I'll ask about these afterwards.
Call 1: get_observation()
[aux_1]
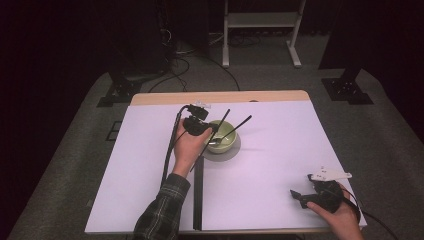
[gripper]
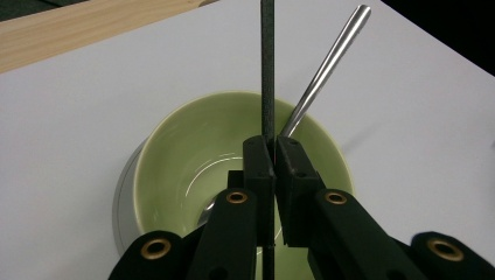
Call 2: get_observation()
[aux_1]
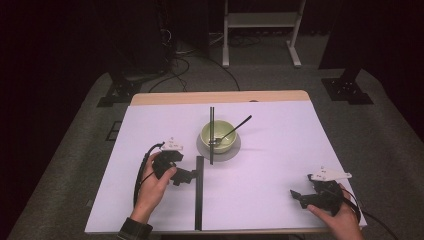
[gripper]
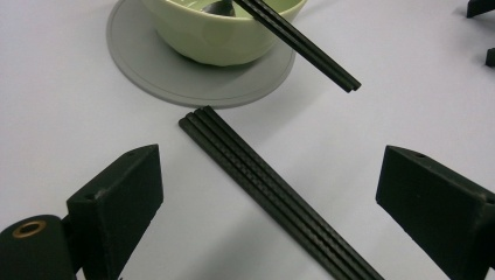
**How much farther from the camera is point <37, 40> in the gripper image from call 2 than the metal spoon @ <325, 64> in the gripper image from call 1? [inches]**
1.2 in

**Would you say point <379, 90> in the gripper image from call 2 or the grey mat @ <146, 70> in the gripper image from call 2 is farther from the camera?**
Point <379, 90> in the gripper image from call 2

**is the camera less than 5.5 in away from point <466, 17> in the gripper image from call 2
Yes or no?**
No

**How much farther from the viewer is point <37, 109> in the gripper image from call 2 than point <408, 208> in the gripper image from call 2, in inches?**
3.3 in

